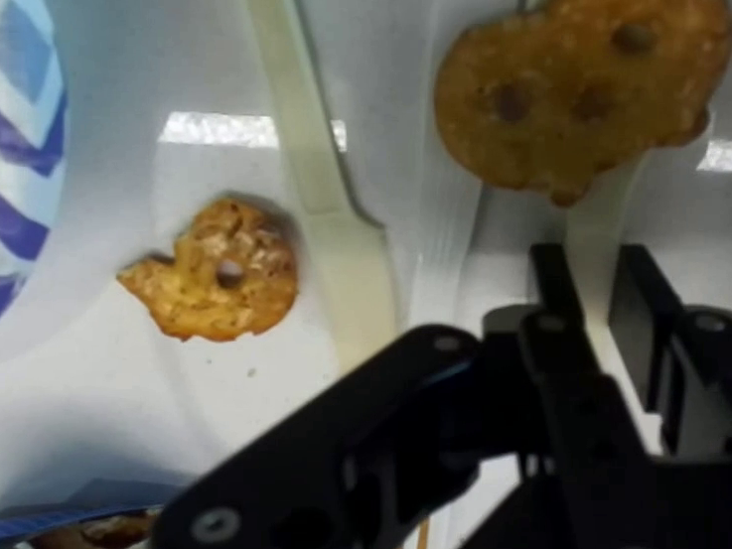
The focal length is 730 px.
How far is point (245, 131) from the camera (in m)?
0.158
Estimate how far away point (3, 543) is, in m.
0.159
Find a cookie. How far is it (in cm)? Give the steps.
Pixel: (218, 295)
Edge pixels: (183, 234), (258, 333)
Apparent size = √((258 − 183)² + (333 − 234)²) = 124 px
Physical size ≈ 2.9 cm
Depth = focal length × physical size ÷ apparent size = 730 × 2.9 ÷ 124 = 17.1 cm
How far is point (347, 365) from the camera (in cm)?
18.4
